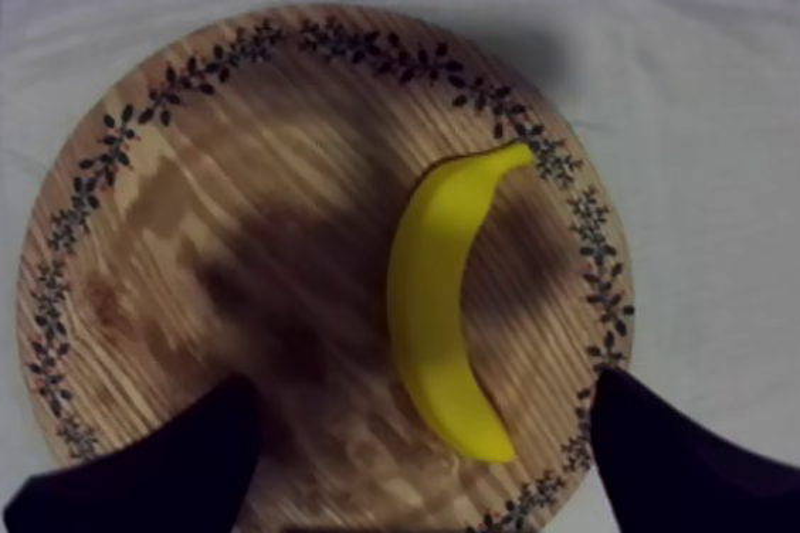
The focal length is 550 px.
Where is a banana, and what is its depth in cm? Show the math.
Pixel: (444, 305)
Endpoints: (446, 442), (464, 157)
Size in pixels = √((464 - 446)² + (442 - 157)²) = 286 px
Physical size ≈ 12.4 cm
Depth = focal length · physical size / size in pixels = 550 · 12.4 / 286 = 23.8 cm
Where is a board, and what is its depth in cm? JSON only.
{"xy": [210, 241], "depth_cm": 23.1}
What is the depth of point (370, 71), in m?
0.23
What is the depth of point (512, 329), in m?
0.26
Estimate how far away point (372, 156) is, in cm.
24.2
